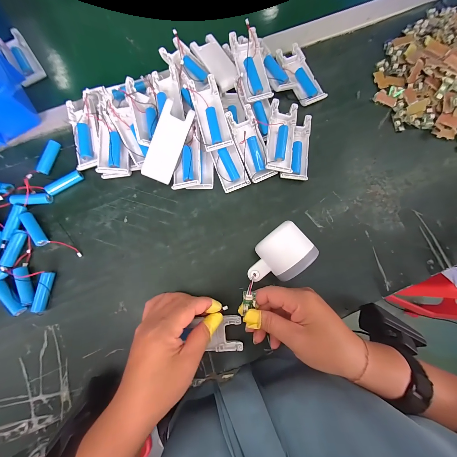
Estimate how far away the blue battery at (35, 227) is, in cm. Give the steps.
Endpoints: (23, 212), (43, 245)
Real size ≈ 5.3 cm
Size in pixels = √((43 - 23)² + (245 - 212)²) = 39 px
Focal length ≈ 210 px
Distance = focal length × real size / size in pixels = 210 × 5.3 / 39 = 28.5 cm
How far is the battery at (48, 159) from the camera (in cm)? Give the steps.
Endpoints: (56, 141), (41, 173)
Real size ≈ 5.2 cm
Size in pixels = √((56 - 41)² + (173 - 141)²) = 35 px
Distance = focal length × real size / size in pixels = 210 × 5.2 / 35 = 31.2 cm
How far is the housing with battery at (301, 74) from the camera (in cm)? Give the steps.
Endpoints: (278, 49), (310, 104)
Real size ≈ 10.4 cm
Size in pixels = √((310 - 278)² + (104 - 49)²) = 64 px
Distance = focal length × real size / size in pixels = 210 × 10.4 / 64 = 34.1 cm
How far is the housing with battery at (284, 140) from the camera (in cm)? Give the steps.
Endpoints: (279, 99), (271, 170)
Real size ≈ 10.4 cm
Size in pixels = √((279 - 271)² + (170 - 99)²) = 71 px
Distance = focal length × real size / size in pixels = 210 × 10.4 / 71 = 30.8 cm
